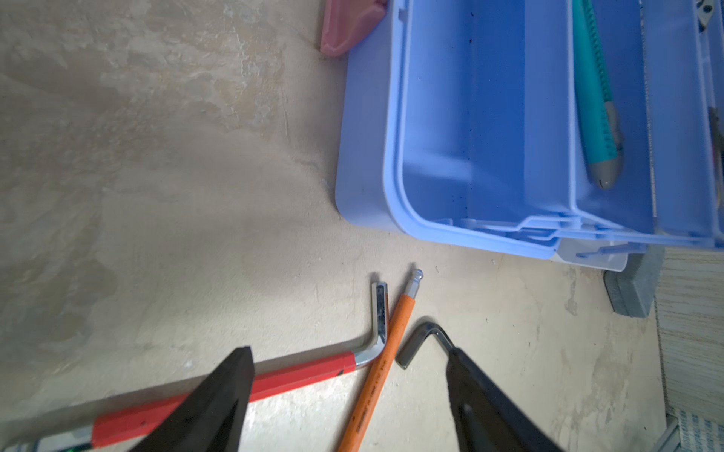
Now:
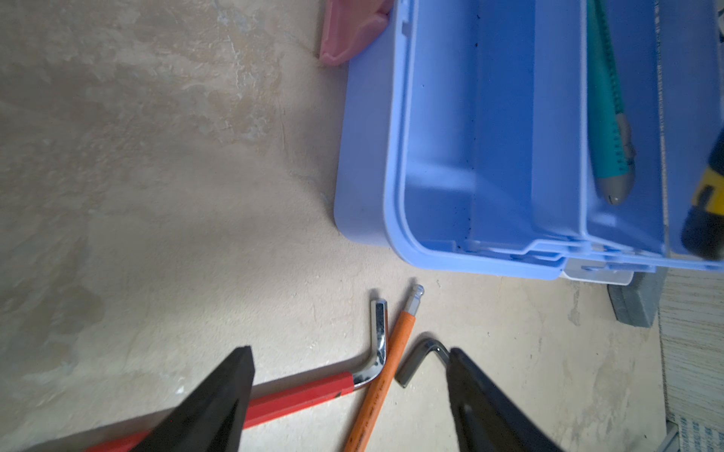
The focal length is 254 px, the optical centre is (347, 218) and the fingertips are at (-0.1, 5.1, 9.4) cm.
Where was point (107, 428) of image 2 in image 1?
[119, 398]
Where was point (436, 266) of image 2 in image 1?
[435, 238]
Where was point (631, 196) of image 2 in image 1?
[621, 181]
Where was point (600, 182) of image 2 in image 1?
[590, 165]
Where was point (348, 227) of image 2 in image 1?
[350, 210]
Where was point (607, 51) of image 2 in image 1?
[594, 42]
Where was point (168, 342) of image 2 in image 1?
[177, 317]
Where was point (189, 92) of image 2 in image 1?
[197, 79]
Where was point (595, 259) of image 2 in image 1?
[587, 238]
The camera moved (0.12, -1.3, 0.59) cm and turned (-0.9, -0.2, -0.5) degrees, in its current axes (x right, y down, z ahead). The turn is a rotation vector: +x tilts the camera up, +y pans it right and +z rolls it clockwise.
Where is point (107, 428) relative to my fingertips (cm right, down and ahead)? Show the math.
Match in image 1: (119, 398)
Lens distortion: small
Without the rotation = (119, 398) rotated by (0.9, 0.2, 0.5) degrees = (122, 390)
Disparity in y = 390 - 428 = -38 px
Pixels from centre = 390 - 218 = 172 px
Depth = (focal length * move down - pixels from centre * move ahead) / disparity = (254 * (-1.3) - 172 * 0.59) / (-38) = (-330.2 - 101.48) / (-38) = -431.68 / (-38) = 11.4 cm
Right of the camera ≈ -10.8 cm
Down from the camera ≈ 8.9 cm
From the fingertips = (right, down, depth) - fingertips = (-10.8, 8.9, 11.4) - (-0.1, 5.1, 9.4) = (-10.7, 3.8, 2.0) cm
Would the fingertips close on that exact spot? no
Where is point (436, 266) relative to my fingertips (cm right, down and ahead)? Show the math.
Match in image 1: (435, 238)
Lens distortion: small
Without the rotation = (435, 238) rotated by (0.9, 0.2, 0.5) degrees = (436, 235)
Disparity in y = 235 - 266 = -31 px
Pixels from centre = 235 - 218 = 17 px
Depth = (focal length * move down - pixels from centre * move ahead) / disparity = (254 * (-1.3) - 17 * 0.59) / (-31) = (-330.2 - 10.03) / (-31) = -340.23 / (-31) = 11.0 cm
Right of the camera = (x - centre x) * depth / focal length = (436 - 347) * 11.0 / 254 = 3.9 cm
Down from the camera = (y - centre y) * depth / focal length = (266 - 218) * 11.0 / 254 = 2.1 cm
From the fingertips = (right, down, depth) - fingertips = (3.9, 2.1, 11.0) - (-0.1, 5.1, 9.4) = (4.0, -3.0, 1.6) cm
Would the fingertips close on that exact spot? no
